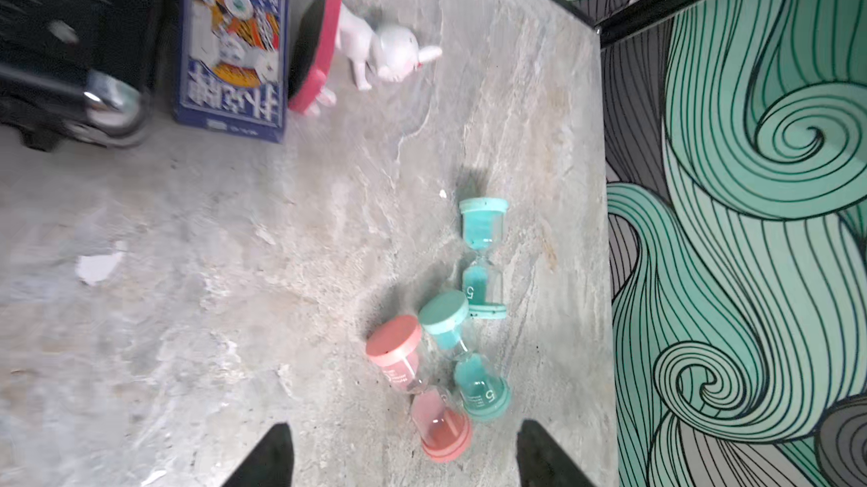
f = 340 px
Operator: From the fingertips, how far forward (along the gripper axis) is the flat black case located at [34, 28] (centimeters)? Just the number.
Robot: 8.4
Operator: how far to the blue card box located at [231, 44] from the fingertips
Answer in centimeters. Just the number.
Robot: 22.1
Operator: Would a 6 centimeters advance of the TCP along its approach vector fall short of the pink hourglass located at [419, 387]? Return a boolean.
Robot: True
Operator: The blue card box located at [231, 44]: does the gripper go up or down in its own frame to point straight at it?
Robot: up
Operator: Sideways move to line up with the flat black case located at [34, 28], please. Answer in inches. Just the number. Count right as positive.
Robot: -5.4
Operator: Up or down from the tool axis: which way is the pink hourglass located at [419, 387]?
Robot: down
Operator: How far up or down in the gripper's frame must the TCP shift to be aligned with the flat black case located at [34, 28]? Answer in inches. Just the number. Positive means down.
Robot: -3.9
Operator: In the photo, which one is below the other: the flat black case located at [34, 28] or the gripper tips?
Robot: The gripper tips
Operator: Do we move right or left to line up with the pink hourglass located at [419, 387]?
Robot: right
